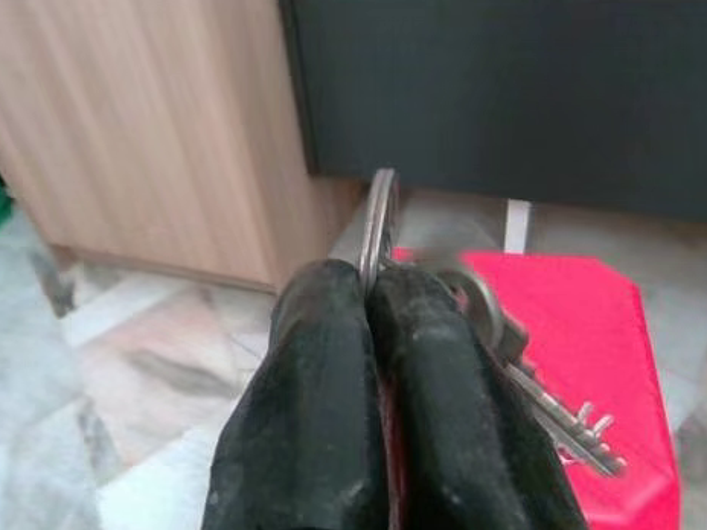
Prompt: I need to know which of point (x=613, y=392) and point (x=212, y=335) is farther from the camera.
Response: point (x=212, y=335)

Prompt: Point (x=558, y=294) and point (x=70, y=375): how much farther off is the second one?
Response: 22.1 inches

Prompt: How distant is point (x=76, y=101) from point (x=307, y=3)?
Response: 15.6 inches

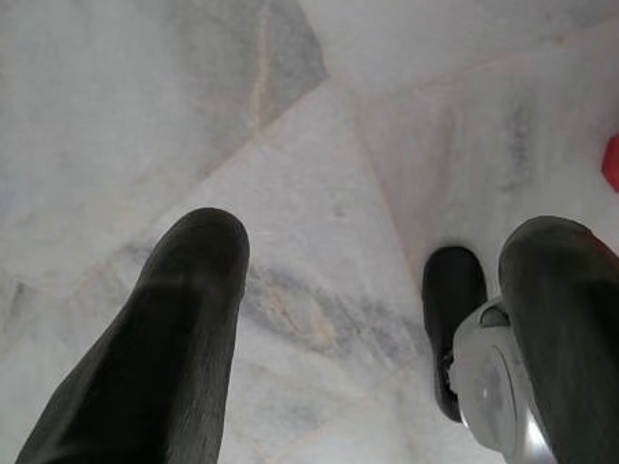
Prompt: I need to know which of point (x=237, y=11) and point (x=231, y=257) is farther from the camera.
Response: point (x=237, y=11)

Prompt: How distant is point (x=237, y=11) from point (x=71, y=2)?
Response: 8.4 inches

